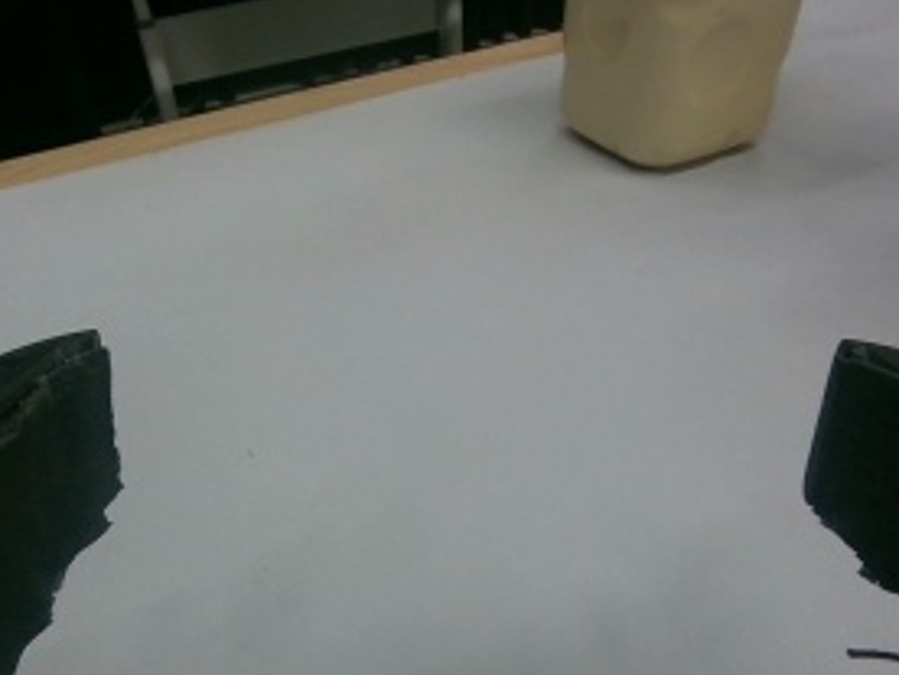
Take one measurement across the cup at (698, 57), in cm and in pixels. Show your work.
Actual span ~ 9.7 cm
Edges: (565, 57), (783, 57)
Apparent span = 783 - 565 = 218 px
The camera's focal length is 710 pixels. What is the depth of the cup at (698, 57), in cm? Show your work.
Depth = focal length * actual span / apparent span = 710 * 9.7 / 218 = 31.6 cm
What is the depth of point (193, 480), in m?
0.207
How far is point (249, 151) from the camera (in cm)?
39.0
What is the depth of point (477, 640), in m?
0.164
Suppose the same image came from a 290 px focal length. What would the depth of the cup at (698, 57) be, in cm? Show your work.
Depth = focal length * actual span / apparent span = 290 * 9.7 / 218 = 12.9 cm
